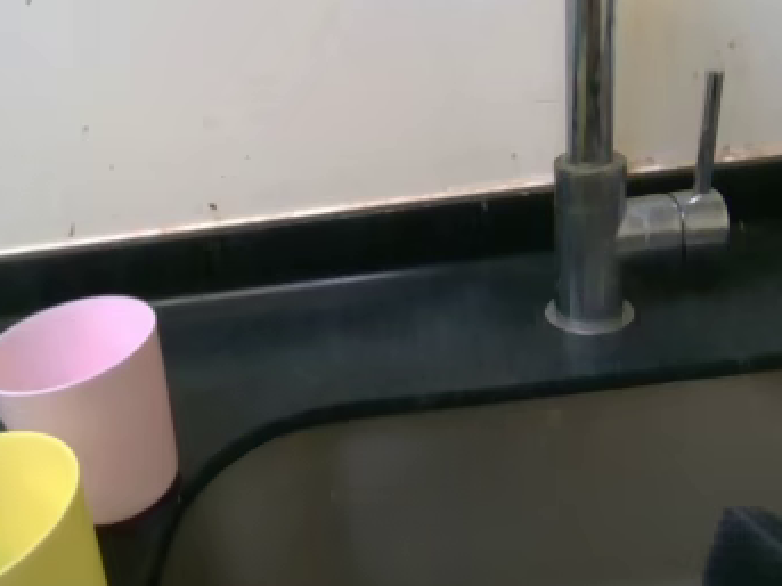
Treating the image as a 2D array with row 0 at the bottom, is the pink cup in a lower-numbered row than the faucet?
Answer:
Yes
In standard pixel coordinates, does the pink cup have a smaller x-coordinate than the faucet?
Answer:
Yes
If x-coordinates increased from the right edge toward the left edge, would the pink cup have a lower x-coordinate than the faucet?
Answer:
No
